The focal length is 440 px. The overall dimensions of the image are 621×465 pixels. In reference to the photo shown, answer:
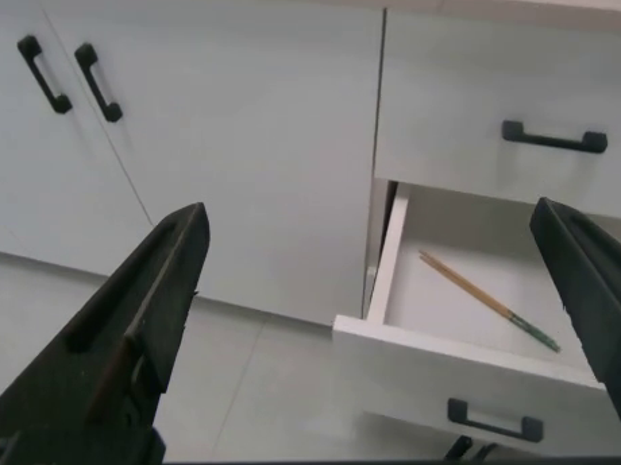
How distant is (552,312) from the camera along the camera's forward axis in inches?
22.50

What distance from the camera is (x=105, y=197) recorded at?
0.697 meters

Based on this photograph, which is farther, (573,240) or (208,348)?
(208,348)

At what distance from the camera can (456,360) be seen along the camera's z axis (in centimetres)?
39.5

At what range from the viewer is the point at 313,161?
0.517 meters

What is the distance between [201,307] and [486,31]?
802mm

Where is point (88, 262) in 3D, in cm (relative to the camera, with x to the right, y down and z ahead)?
(-44.5, 6.0, 89.6)

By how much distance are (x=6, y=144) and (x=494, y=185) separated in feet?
2.248

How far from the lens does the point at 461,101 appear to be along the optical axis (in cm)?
40.5

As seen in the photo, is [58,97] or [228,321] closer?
[58,97]

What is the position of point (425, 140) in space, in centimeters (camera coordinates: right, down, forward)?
(12.0, -9.5, 44.9)

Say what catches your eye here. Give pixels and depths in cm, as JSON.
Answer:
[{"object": "chopsticks", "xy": [490, 301], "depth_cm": 57.2}, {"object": "drawer", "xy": [477, 367], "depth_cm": 39.2}]

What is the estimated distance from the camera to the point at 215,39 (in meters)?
0.430

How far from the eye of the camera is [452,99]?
1.330 ft

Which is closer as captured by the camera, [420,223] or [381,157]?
[381,157]

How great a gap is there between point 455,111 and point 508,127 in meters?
0.052

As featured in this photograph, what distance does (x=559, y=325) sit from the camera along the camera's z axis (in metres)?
0.558

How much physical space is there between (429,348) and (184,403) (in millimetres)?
612
